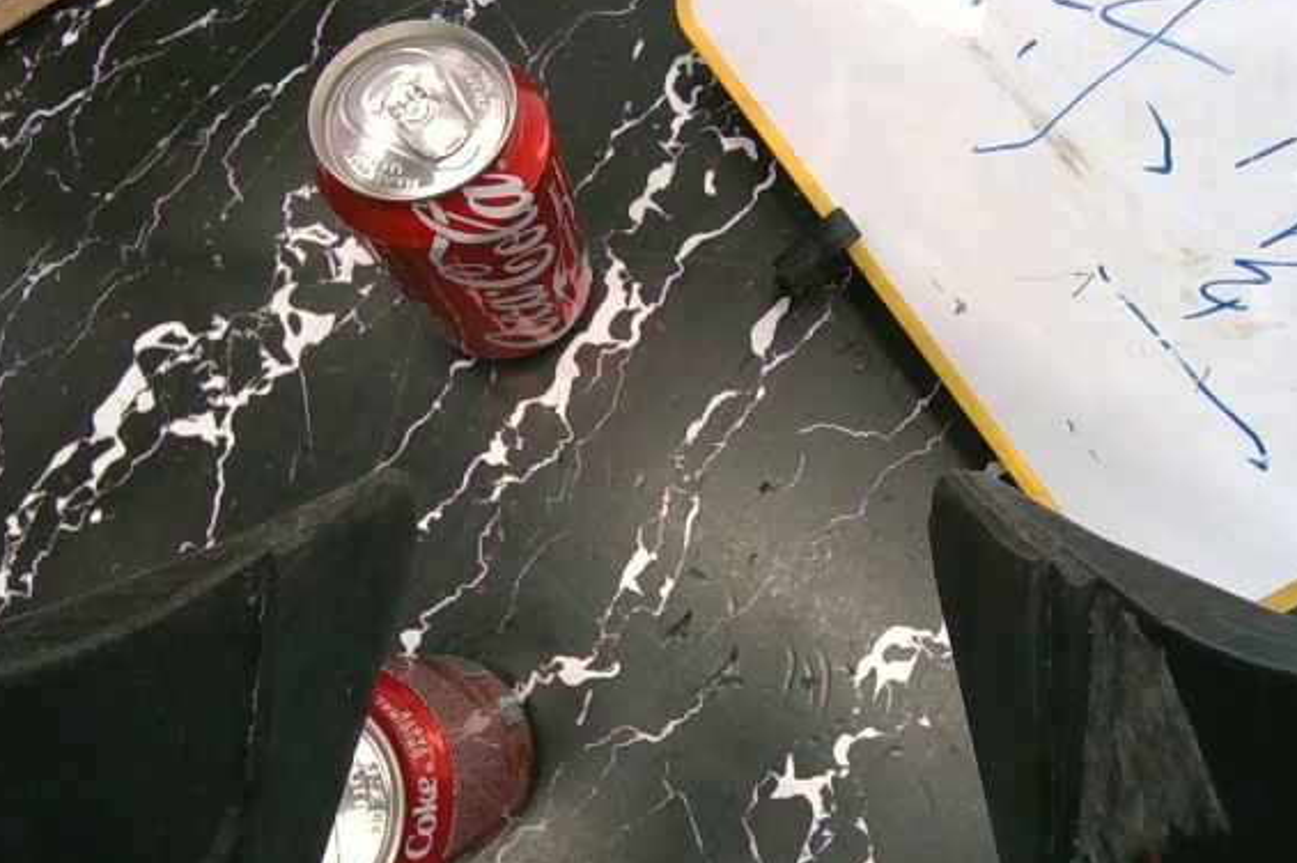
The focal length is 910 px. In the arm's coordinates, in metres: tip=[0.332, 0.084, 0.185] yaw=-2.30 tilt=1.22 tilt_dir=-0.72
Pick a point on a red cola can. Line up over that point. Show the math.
Red cola can: pixel (432, 134)
Going straight down, the gripper lands at: (694, 598)
Gap right in the picture ≈ -0.065 m
Gap up in the picture ≈ 0.103 m
Picture right, in the arm's axes = (cos(yaw), sin(yaw)) = (cos(-2.30), sin(-2.30)) = (-0.666, -0.746)
Picture up, in the arm's axes = (-sin(yaw), cos(yaw)) = (0.746, -0.666)
Move = gap right × picture right + gap up × picture up = -0.065 × (-0.666, -0.746) + 0.103 × (0.746, -0.666) = (0.120, -0.020) m
Target = tip + move = (0.332, 0.084) + (0.120, -0.020) = (0.452, 0.064) m
Length of the move = √(0.120² + (-0.020)²) = 0.122 m
Lined up to begin with (within 0.02 m)? 0.122 ≥ 0.02, so no
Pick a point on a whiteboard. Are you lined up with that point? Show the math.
Whiteboard: pixel (1116, 88)
Going straight down, the gripper lands at: (694, 598)
Gap right in the picture ≈ 0.131 m
Gap up in the picture ≈ 0.143 m
Picture right, in the arm's axes = (cos(yaw), sin(yaw)) = (cos(-2.30), sin(-2.30)) = (-0.666, -0.746)
Picture up, in the arm's axes = (-sin(yaw), cos(yaw)) = (0.746, -0.666)
Move = gap right × picture right + gap up × picture up = 0.131 × (-0.666, -0.746) + 0.143 × (0.746, -0.666) = (0.019, -0.193) m
Target = tip + move = (0.332, 0.084) + (0.019, -0.193) = (0.351, -0.109) m
Length of the move = √(0.019² + (-0.193)²) = 0.194 m
Lined up (within 0.02 m)? 0.194 ≥ 0.02, so no
